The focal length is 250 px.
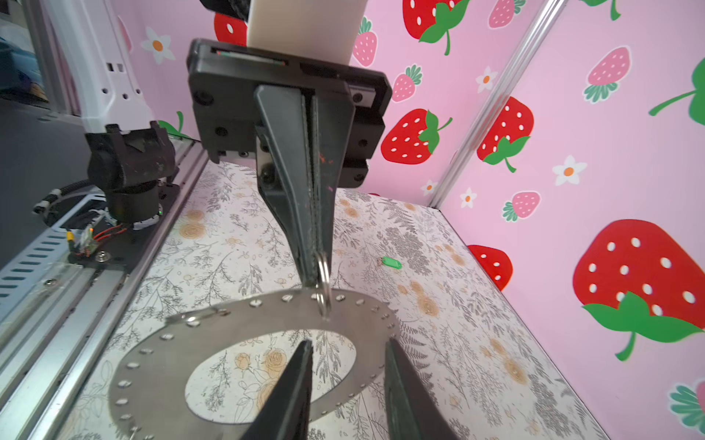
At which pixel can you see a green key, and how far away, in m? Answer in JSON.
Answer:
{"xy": [392, 262], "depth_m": 0.547}

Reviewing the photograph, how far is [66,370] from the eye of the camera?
24.8 cm

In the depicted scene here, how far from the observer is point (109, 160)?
0.306 m

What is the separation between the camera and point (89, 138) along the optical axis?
29.5 centimetres

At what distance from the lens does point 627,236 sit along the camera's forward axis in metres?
0.443

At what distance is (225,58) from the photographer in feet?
0.352

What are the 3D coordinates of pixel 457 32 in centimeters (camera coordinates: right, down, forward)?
(27.4, -42.7, 61.8)

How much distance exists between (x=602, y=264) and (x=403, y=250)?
0.374m

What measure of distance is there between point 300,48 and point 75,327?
0.370 meters

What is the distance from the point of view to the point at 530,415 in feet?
1.247

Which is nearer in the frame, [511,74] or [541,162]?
[541,162]

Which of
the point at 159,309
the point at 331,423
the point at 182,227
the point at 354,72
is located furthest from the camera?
the point at 182,227

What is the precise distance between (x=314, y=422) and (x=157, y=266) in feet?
0.960

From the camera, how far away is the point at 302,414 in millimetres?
78

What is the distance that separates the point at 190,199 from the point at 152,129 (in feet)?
0.565

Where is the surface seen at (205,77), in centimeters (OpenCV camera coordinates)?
(-5.9, -5.3, 10.1)

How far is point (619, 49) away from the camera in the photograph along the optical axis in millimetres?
490

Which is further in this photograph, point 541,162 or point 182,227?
point 541,162

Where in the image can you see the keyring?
(324, 286)
